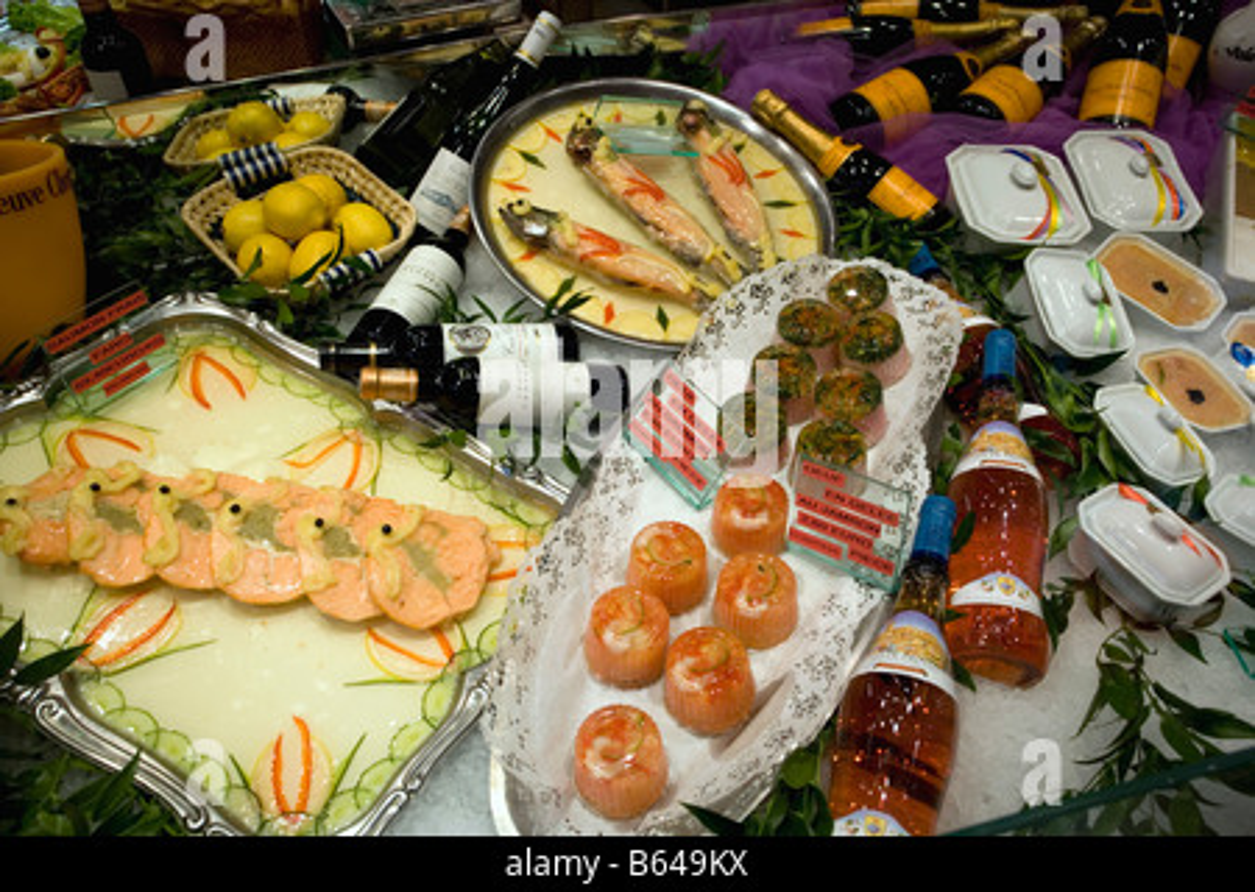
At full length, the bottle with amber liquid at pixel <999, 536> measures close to 0.307 m.
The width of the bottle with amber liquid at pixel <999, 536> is 0.084 m.
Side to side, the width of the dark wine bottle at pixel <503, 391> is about 0.061 m.
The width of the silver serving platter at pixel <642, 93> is 0.384 m.
